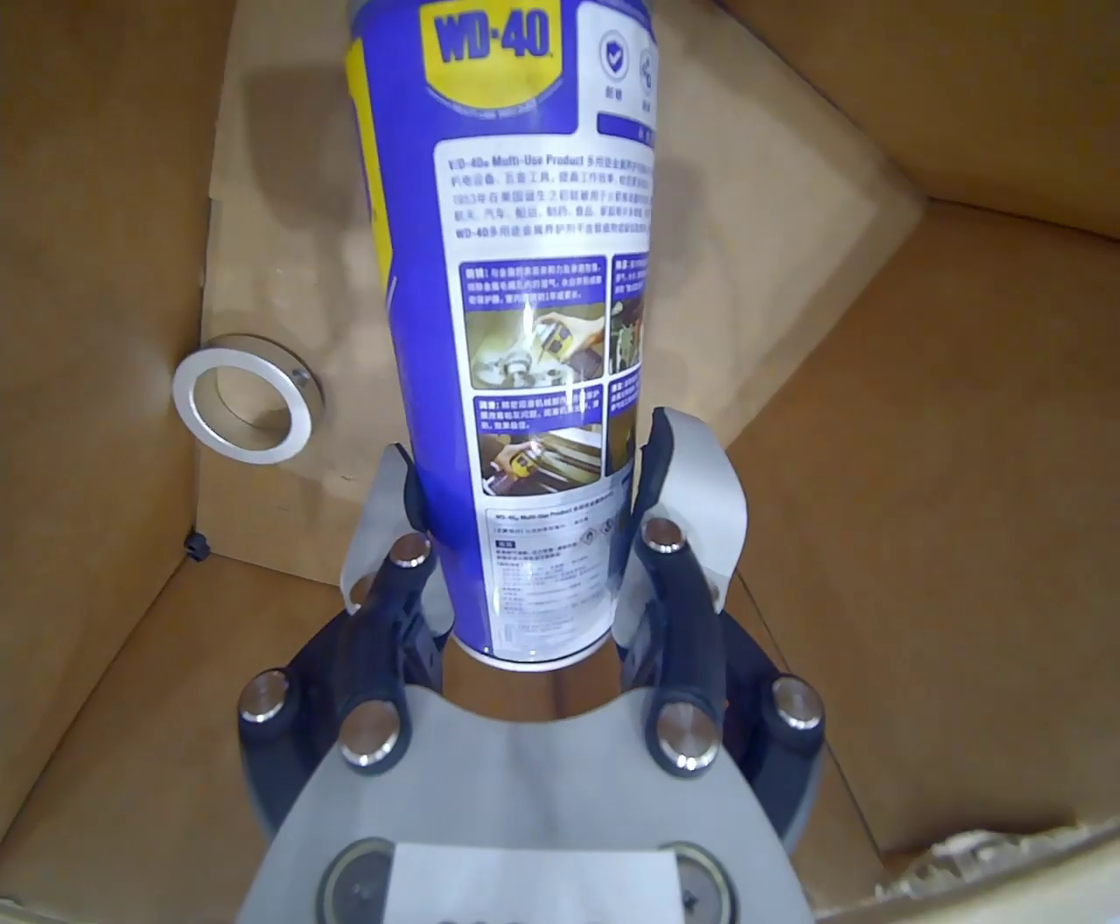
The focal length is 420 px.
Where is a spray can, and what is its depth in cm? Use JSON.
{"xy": [516, 262], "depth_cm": 6.9}
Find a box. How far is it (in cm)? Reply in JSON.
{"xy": [875, 437], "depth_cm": 13.1}
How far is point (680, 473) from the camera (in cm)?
9.3
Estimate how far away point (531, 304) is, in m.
0.072
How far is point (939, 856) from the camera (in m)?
0.079
